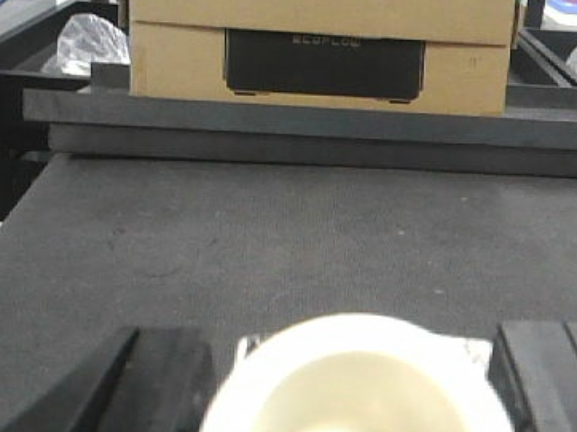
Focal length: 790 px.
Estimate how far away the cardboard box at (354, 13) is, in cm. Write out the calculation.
Real size ≈ 44.6 cm
Endpoints: (131, 0), (514, 24)
Size in the image = √((514 - 131)² + (24 - 0)²) = 384 px
Depth = focal length · real size / size in the image = 790 · 44.6 / 384 = 91.8 cm
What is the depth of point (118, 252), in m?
0.746
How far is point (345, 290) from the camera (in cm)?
70.9
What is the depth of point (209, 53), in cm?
91.6
